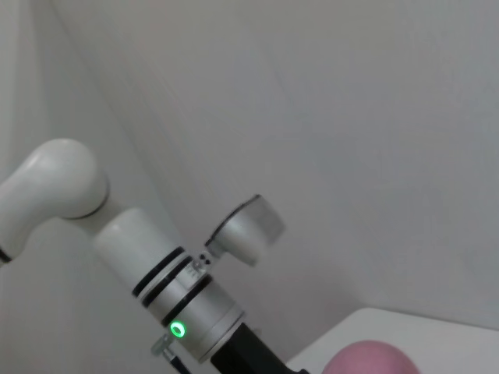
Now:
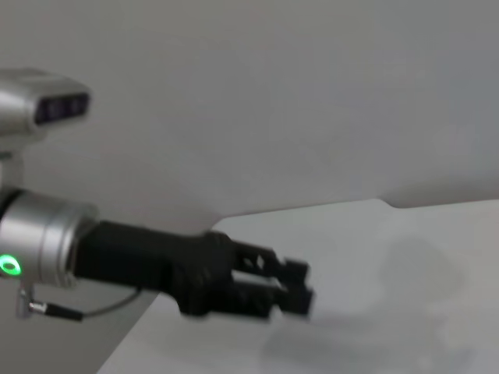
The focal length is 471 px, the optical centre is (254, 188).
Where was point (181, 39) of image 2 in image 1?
[388, 126]
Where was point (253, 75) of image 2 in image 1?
[455, 175]
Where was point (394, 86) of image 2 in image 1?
out of view
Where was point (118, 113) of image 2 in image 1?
[297, 177]
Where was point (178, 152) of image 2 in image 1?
[344, 227]
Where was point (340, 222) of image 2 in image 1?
out of view
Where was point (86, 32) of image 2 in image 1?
[296, 101]
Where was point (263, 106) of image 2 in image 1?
[456, 208]
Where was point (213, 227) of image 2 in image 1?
[352, 313]
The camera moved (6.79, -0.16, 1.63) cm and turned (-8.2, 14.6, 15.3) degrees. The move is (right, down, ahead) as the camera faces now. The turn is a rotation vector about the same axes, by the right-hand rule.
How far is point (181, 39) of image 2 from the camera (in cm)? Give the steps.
In image 1: (388, 126)
Lens distortion: small
With the camera's turn undone = (388, 126) rotated by (8.2, -14.6, -15.3) degrees = (238, 42)
Shift in x = 238 - 181 = 57 px
Pixels from centre = 238 - 254 = -16 px
Depth = (focal length * move right - pixels from centre * move ahead) / shift = (471 * 6.79 - (-16) * 1.63) / 57 = (3198.09 - (-26.08)) / 57 = 3224.17 / 57 = 56.6 cm
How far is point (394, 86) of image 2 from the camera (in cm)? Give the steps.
In image 1: out of view, so can't triangulate
Estimated depth ~ 47.7 cm
